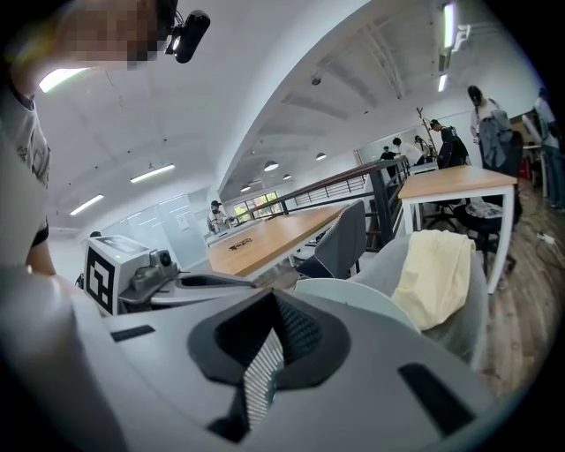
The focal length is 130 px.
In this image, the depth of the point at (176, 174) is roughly 341 centimetres.
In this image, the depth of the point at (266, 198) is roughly 616 centimetres.
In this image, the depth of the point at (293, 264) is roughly 177 centimetres.
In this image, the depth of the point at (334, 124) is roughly 465 centimetres.
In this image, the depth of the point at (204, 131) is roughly 283 centimetres.
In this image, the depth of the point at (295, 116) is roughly 358 centimetres.
